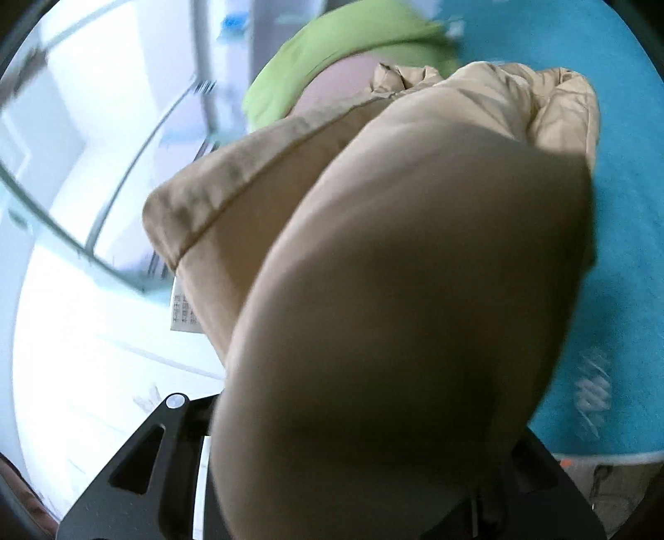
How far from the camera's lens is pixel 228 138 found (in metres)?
1.29

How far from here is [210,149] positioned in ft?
4.11

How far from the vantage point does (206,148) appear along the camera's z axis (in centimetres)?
125.2

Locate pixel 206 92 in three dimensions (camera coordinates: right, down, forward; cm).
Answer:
(-68.0, -100.9, 102.4)

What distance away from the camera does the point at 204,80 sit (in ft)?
3.06

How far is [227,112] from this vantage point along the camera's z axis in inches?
46.39

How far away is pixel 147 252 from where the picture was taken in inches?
41.61

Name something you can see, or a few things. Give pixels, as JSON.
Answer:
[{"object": "white care label", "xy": [185, 310]}, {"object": "lime-green garment", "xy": [332, 50]}, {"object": "tan jacket", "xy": [394, 291]}]

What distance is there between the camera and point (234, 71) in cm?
91.1

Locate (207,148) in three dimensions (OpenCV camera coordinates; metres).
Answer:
(-0.719, -0.753, 1.251)

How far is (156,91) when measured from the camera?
0.94m
